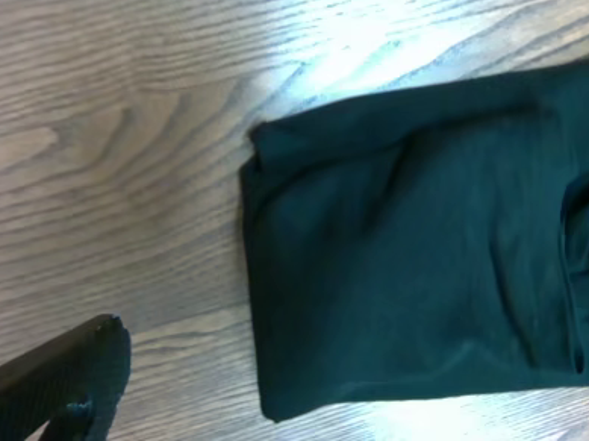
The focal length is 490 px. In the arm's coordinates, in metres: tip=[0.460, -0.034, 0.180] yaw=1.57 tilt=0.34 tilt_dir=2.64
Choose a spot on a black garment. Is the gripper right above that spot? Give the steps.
Black garment: pixel (495, 215)
Where the gripper would land: (312, 192)
Offset right in the picture ≈ 0.091 m
Offset up in the picture ≈ -0.013 m
Picture right, in the arm's axes = (cos(yaw), sin(yaw)) = (cos(1.57), sin(1.57)) = (0.001, 1.000)
Picture up, in the arm's axes = (-sin(yaw), cos(yaw)) = (-1.000, 0.001)
Move = offset right × picture right + offset up × picture up = 0.091 × (0.001, 1.000) + (-0.013) × (-1.000, 0.001) = (0.013, 0.091) m
New position = tip + move = (0.460, -0.034) + (0.013, 0.091) = (0.473, 0.057) m
Length of the move = √(0.013² + 0.091²) = 0.092 m
Lined up (within 0.02 m)? 0.092 ≥ 0.02, so no
